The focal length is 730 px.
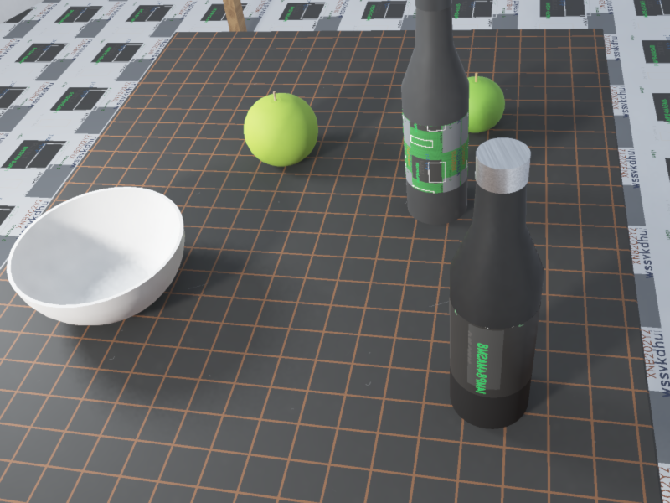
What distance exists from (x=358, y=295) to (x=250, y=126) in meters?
0.24

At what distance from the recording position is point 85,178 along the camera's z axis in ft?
2.75

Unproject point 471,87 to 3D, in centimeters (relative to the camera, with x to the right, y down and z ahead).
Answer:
(14.8, -17.7, 78.5)

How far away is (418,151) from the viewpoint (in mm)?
663

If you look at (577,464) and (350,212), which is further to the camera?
(350,212)

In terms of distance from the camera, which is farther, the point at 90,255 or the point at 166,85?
the point at 166,85

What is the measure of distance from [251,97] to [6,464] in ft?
1.75

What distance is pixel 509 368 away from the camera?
19.48 inches

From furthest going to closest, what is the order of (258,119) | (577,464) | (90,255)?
(258,119), (90,255), (577,464)

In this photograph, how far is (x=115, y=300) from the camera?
0.60 metres

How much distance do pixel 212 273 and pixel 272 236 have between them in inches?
2.86

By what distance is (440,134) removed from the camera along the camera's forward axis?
643mm

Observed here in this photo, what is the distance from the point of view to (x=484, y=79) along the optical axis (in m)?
0.79

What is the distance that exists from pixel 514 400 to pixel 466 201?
25.3 cm

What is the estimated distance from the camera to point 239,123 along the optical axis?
2.916ft

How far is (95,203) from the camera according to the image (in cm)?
71.6

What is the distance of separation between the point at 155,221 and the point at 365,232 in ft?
0.68

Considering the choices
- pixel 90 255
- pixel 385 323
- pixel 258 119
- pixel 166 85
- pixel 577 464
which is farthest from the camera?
pixel 166 85

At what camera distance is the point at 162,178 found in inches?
32.39

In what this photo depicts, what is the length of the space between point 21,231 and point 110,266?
157.3 centimetres

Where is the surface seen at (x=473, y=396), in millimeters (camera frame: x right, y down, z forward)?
(100, 104, 523)

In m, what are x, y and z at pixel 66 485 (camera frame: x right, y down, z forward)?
(-0.203, 0.177, 0.549)

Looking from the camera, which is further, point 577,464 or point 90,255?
point 90,255
